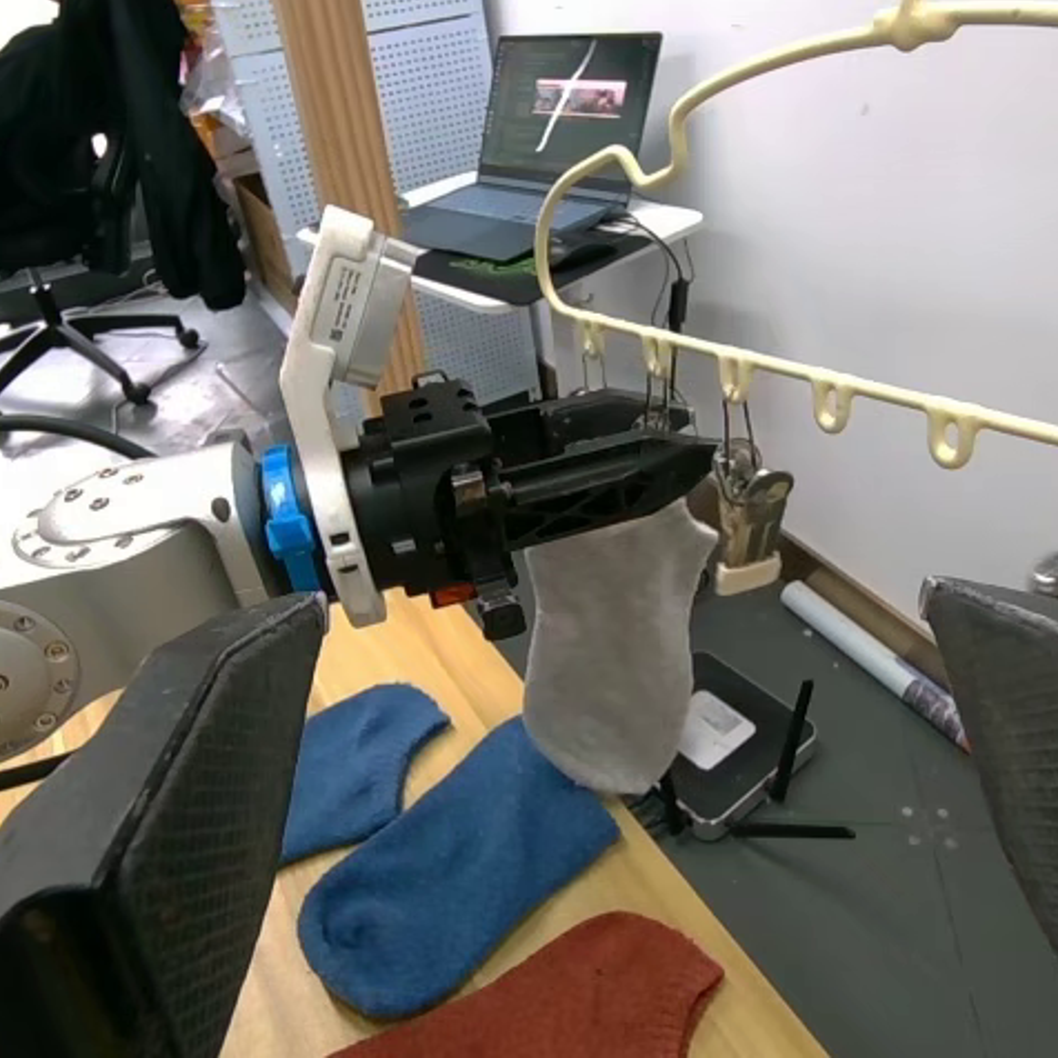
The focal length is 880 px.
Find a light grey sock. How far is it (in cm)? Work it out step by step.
Position in the image: (610, 656)
Endpoints: (533, 646), (690, 648)
Apparent size = √((690 − 533)² + (648 − 646)²) = 157 px
Real size ≈ 6.9 cm
Depth = focal length × real size ÷ apparent size = 880 × 6.9 ÷ 157 = 38.7 cm
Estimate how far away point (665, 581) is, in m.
0.347
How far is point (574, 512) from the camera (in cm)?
25.8
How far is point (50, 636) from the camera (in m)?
0.217
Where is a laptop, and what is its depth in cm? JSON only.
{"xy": [570, 96], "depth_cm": 128.9}
